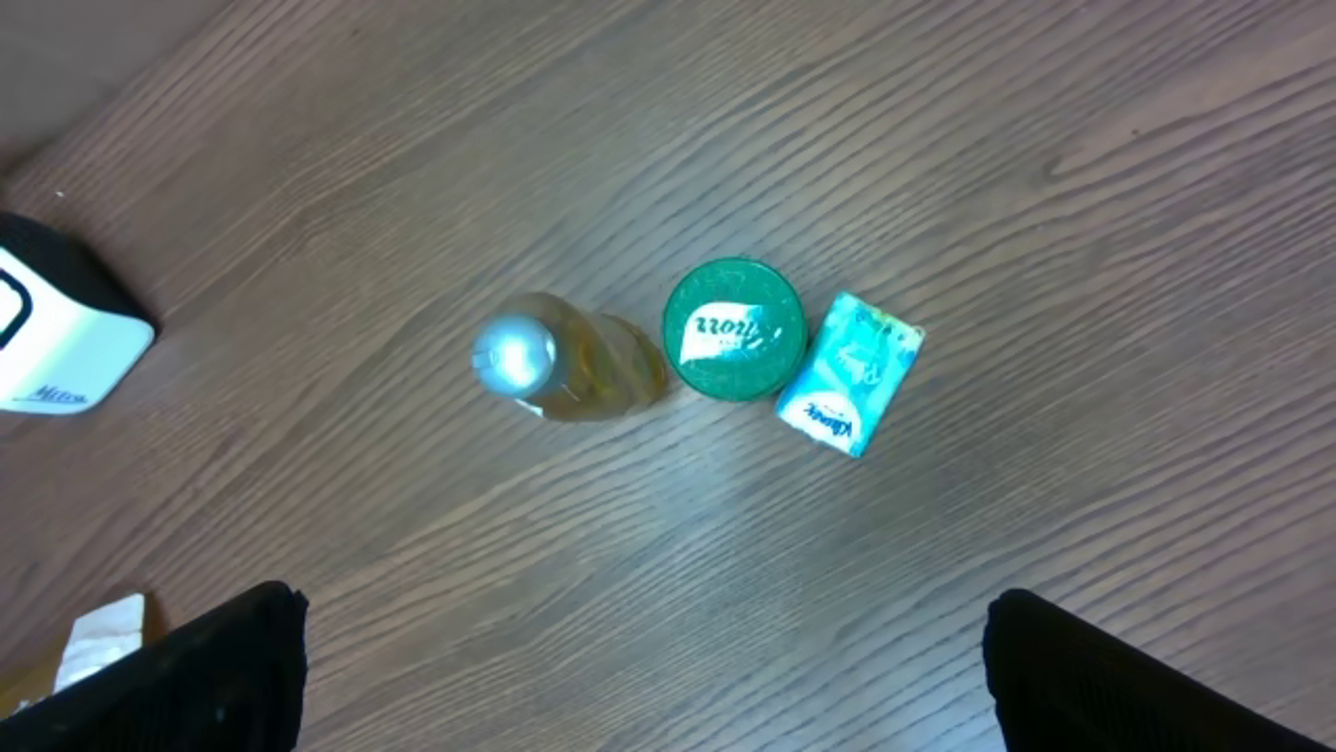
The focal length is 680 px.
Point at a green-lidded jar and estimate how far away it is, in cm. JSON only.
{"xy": [735, 322], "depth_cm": 29.7}
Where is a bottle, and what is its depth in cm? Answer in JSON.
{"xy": [564, 358], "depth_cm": 24.0}
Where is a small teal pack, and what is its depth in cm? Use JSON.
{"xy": [838, 395], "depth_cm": 34.7}
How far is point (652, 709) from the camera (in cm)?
39.3
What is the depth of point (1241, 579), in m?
0.338
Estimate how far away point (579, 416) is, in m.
0.287
